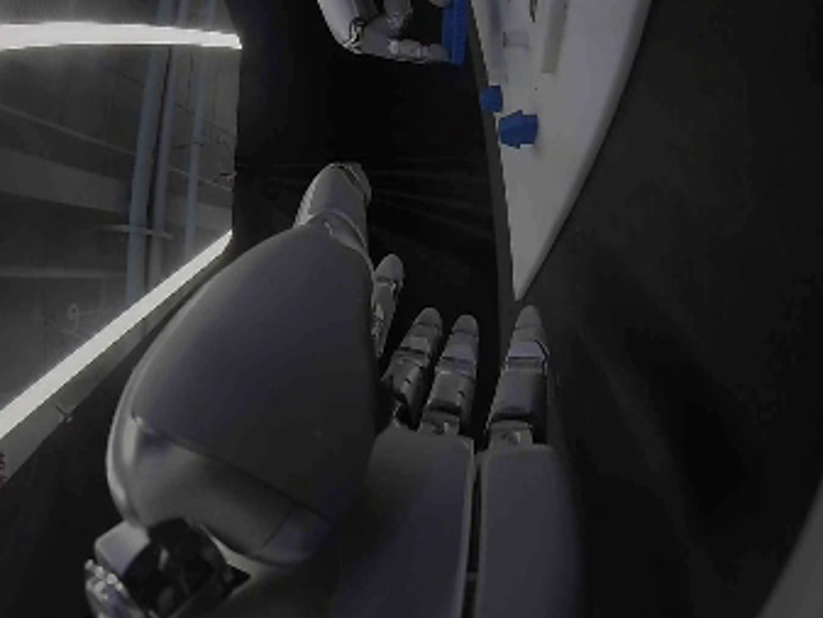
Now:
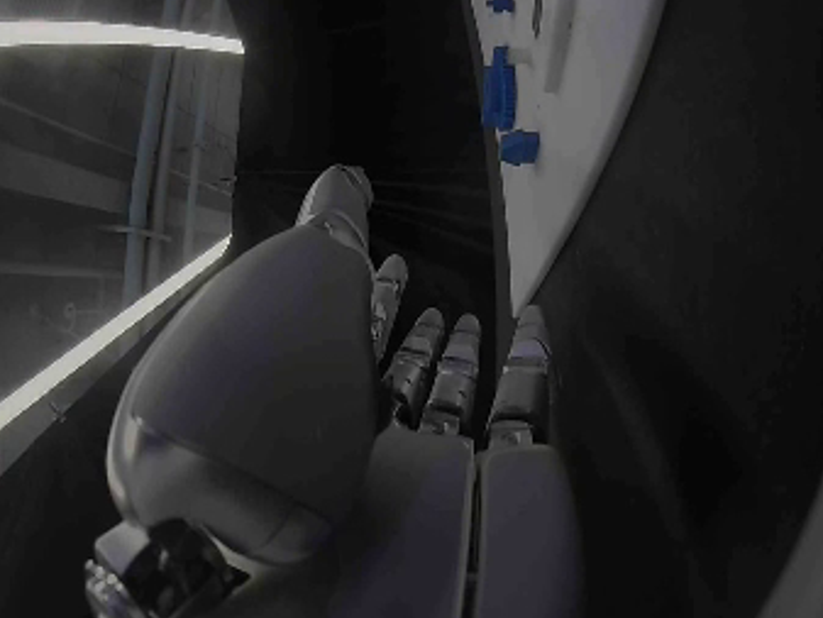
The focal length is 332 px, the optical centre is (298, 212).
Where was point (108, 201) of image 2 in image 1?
[108, 201]
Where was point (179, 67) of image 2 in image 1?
[176, 63]
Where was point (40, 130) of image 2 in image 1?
[38, 133]
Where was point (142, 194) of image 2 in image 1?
[143, 192]
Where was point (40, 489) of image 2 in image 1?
[48, 491]
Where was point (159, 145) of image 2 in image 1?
[158, 143]
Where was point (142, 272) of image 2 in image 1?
[144, 270]
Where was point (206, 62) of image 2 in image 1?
[203, 57]
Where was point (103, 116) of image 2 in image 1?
[101, 116]
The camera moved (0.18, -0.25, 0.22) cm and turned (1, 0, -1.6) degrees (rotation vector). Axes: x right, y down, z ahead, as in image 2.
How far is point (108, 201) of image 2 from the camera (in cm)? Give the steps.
In image 1: (108, 201)
Lens distortion: too large to triangulate
Depth by eye ≈ 205.4 cm
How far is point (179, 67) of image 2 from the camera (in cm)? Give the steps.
In image 1: (176, 63)
Lens distortion: too large to triangulate
Depth by eye ≈ 224.7 cm
